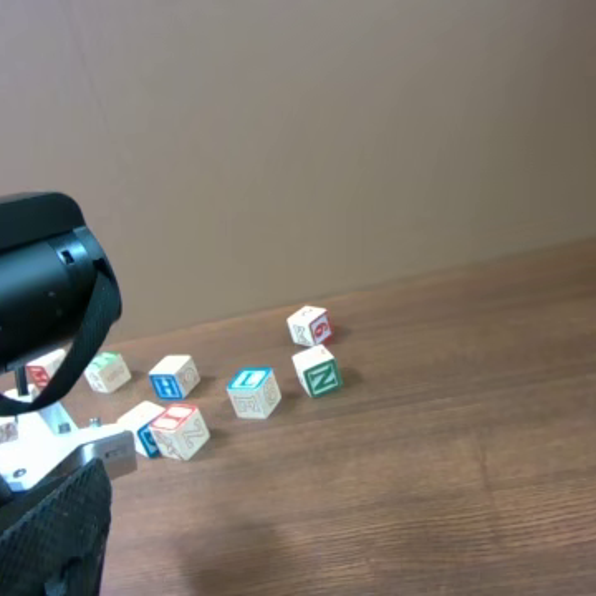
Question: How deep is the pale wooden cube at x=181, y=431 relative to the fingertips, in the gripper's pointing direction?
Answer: Around 0.259 meters forward.

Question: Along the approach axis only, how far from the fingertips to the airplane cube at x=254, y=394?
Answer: That'd be 0.291 meters.

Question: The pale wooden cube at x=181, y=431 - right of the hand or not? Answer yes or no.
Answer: No.

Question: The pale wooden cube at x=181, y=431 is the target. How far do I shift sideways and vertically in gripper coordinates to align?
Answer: You'd move 0.146 meters left and 0.194 meters down.

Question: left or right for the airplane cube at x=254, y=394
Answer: I'm going with left.

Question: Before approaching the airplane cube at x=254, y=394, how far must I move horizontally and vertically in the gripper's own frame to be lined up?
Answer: Shift 0.095 meters left and 0.182 meters down.

